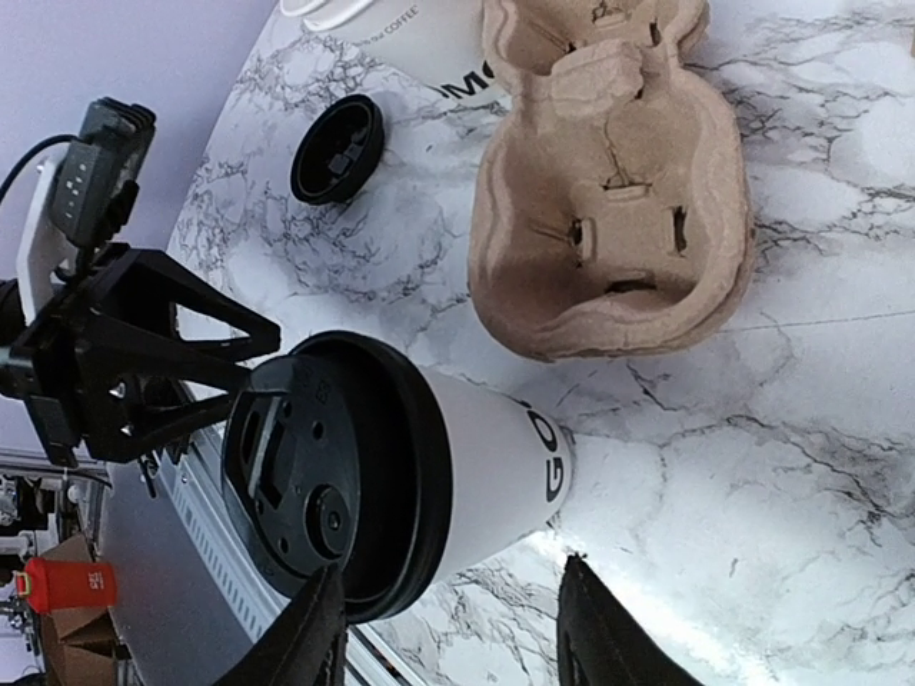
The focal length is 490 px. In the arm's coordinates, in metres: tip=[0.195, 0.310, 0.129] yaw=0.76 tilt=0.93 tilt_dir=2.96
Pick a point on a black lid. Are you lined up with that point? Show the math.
Black lid: at (338, 156)
Going straight down, the gripper lands at: (629, 519)
Error right in the picture ≈ -0.184 m
Error up in the picture ≈ 0.246 m
Picture right, in the arm's axes = (cos(yaw), sin(yaw)) = (cos(0.76), sin(0.76)) = (0.725, 0.689)
Picture up, in the arm's axes = (-sin(yaw), cos(yaw)) = (-0.689, 0.725)
Move = error right · picture right + error up · picture up = -0.184 · (0.725, 0.689) + 0.246 · (-0.689, 0.725) = (-0.303, 0.052) m
Goal = tip + move = (0.195, 0.310) + (-0.303, 0.052) = (-0.108, 0.362) m
Length of the move = √((-0.303)² + 0.052²) = 0.307 m
Lined up (within 0.02 m)? 0.307 ≥ 0.02, so no
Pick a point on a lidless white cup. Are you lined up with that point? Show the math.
Lidless white cup: at (431, 39)
Going straight down, the gripper lands at: (629, 519)
Error right in the picture ≈ -0.045 m
Error up in the picture ≈ 0.223 m
Picture right, in the arm's axes = (cos(yaw), sin(yaw)) = (cos(0.76), sin(0.76)) = (0.725, 0.689)
Picture up, in the arm's axes = (-sin(yaw), cos(yaw)) = (-0.689, 0.725)
Move = error right · picture right + error up · picture up = -0.045 · (0.725, 0.689) + 0.223 · (-0.689, 0.725) = (-0.186, 0.131) m
Goal = tip + move = (0.195, 0.310) + (-0.186, 0.131) = (0.009, 0.441) m
Length of the move = √((-0.186)² + 0.131²) = 0.228 m
Lined up (within 0.02 m)? 0.228 ≥ 0.02, so no
